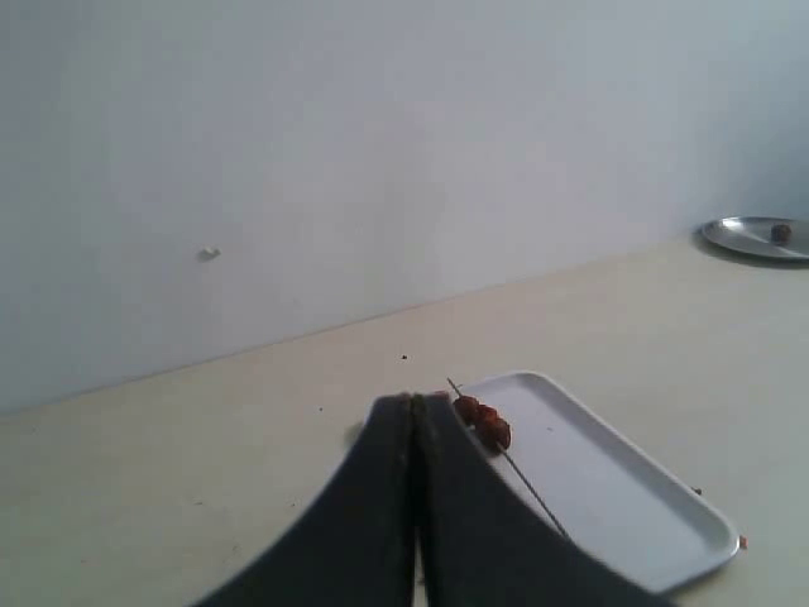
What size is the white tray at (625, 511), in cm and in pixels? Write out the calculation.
Physical size ≈ 25.8 cm
Edges: (464, 385), (706, 572)
Apparent size = √((706 − 464)² + (572 − 385)²) = 306 px
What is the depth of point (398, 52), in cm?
65.7
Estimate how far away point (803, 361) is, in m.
0.641
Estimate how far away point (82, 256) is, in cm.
59.5
